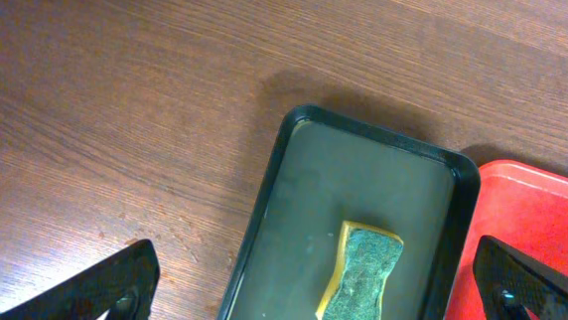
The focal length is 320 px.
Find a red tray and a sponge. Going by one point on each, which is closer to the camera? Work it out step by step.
Red tray: pixel (559, 219), depth: about 33.0 cm
Sponge: pixel (369, 245), depth: about 29.3 cm
Compare the depths: 29.3 < 33.0
Answer: sponge
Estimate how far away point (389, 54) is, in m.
0.348
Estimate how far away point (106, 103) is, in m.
0.328
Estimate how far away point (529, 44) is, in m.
0.357
